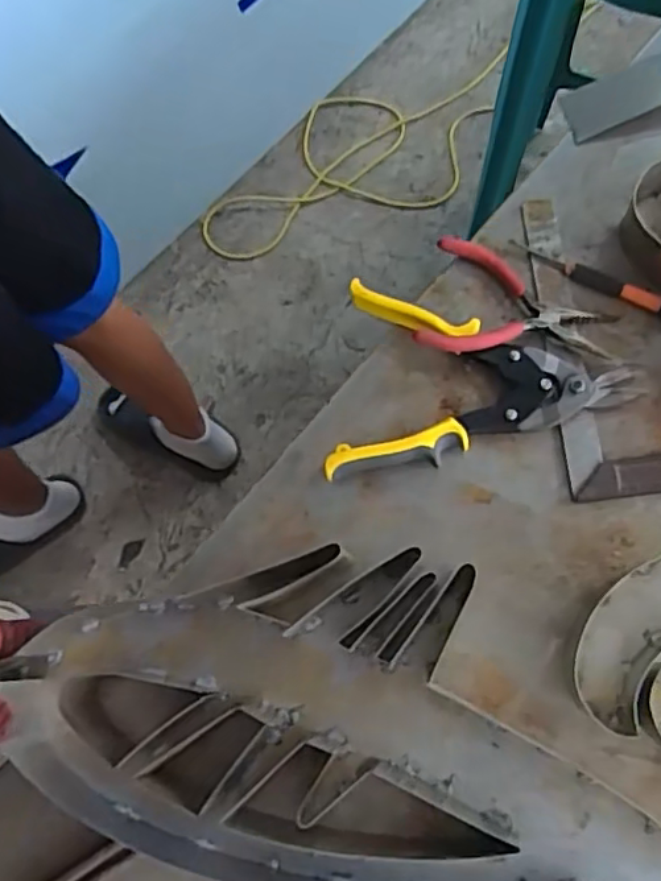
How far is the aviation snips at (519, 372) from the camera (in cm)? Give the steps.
Edges: (324, 476), (640, 386)
Physical size across the line of sight ≈ 24.4 cm
Apparent size = √((640 - 324)² + (476 - 386)²) = 329 px
Focal length ≈ 740 px
Distance = focal length × physical size / apparent size = 740 × 24.4 / 329 = 54.9 cm
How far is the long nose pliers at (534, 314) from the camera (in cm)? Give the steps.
Edges: (440, 239), (610, 359)
Physical size across the line of sight ≈ 15.9 cm
Apparent size = √((610 - 440)² + (359 - 239)²) = 208 px
Distance = focal length × physical size / apparent size = 740 × 15.9 / 208 = 56.6 cm
